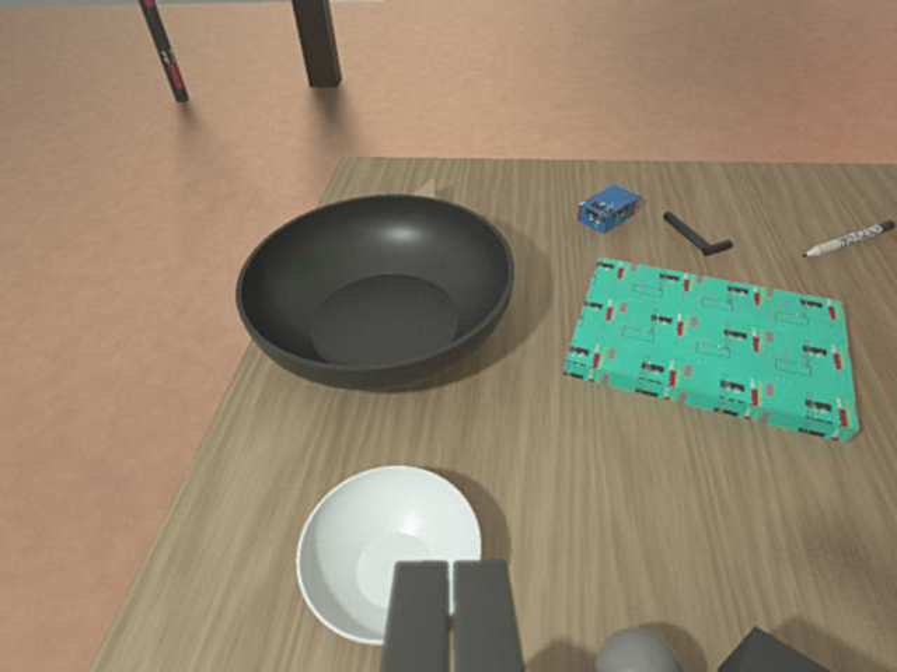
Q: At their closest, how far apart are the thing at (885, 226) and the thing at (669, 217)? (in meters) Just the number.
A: 0.060
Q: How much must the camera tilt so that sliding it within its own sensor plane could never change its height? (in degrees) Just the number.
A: 45
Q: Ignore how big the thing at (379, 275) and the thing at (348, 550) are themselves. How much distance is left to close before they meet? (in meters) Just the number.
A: 0.060
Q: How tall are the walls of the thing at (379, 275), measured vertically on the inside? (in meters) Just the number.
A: 0.058
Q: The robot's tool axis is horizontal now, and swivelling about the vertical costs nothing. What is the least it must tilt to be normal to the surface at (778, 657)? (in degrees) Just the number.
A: 90
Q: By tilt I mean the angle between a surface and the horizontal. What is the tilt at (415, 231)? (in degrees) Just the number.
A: 54
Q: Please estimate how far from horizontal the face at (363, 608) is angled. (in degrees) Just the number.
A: 32
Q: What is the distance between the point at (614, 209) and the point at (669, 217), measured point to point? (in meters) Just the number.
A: 0.060
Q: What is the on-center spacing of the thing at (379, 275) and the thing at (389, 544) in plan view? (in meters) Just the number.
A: 0.219
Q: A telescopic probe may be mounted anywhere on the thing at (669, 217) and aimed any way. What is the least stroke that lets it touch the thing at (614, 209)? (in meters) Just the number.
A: 0.026
